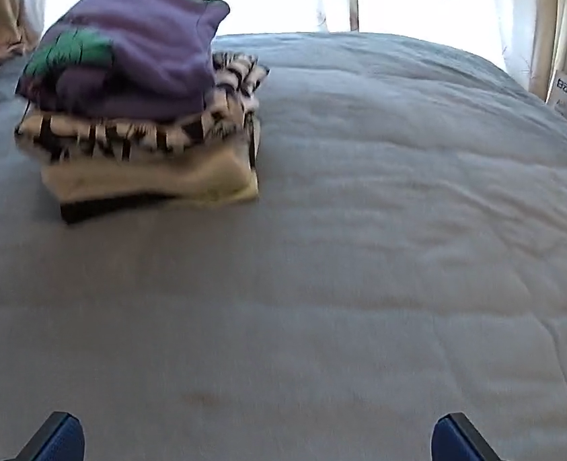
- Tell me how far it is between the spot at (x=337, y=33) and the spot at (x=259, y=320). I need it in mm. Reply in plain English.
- About 993 mm apart.
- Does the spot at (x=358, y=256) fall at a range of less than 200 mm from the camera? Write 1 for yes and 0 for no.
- 0
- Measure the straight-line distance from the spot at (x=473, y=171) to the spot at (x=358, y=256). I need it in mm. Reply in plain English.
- 288 mm
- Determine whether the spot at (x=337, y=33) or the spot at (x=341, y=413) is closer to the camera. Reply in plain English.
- It's the spot at (x=341, y=413).
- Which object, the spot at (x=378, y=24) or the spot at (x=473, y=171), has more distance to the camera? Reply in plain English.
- I think the spot at (x=378, y=24).
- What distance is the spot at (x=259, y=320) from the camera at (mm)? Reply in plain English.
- 329 mm.
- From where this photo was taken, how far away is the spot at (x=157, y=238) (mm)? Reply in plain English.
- The camera is 408 mm from the spot at (x=157, y=238).
